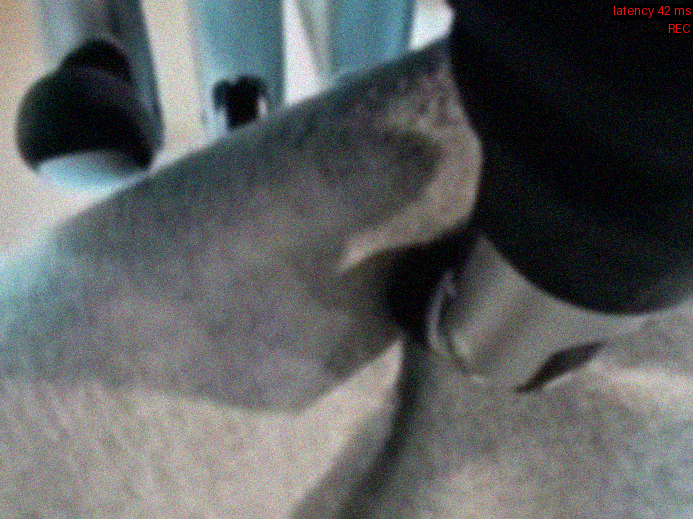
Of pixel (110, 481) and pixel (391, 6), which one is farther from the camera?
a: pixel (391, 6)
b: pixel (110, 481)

a

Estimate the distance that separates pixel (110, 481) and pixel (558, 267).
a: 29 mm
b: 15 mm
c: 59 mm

c

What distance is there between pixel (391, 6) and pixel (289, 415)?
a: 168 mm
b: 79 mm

b

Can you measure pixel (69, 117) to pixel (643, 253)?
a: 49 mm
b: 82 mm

b

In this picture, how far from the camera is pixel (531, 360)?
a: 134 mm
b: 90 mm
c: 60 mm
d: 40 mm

b

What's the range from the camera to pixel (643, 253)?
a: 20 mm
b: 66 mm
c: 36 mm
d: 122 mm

b

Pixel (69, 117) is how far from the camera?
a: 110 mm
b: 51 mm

a

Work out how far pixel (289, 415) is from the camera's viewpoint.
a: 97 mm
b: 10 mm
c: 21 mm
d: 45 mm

a

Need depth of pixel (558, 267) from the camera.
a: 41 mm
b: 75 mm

b

